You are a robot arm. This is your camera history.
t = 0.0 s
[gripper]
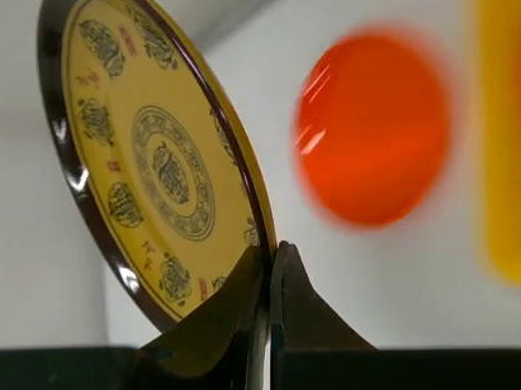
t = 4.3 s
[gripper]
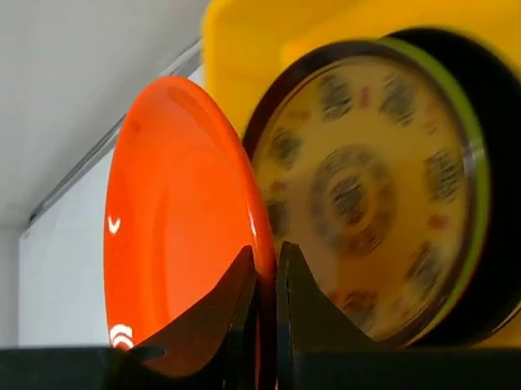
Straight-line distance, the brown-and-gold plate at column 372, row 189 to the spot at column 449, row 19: 4 inches.
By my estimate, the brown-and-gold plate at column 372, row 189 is 9 inches from the camera.
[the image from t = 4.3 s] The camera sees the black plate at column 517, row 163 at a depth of 7 inches.
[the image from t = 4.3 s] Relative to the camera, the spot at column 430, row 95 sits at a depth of 8 inches.
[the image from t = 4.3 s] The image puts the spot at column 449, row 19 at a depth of 10 inches.
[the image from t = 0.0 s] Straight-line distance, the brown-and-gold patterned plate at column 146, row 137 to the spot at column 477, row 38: 8 inches.
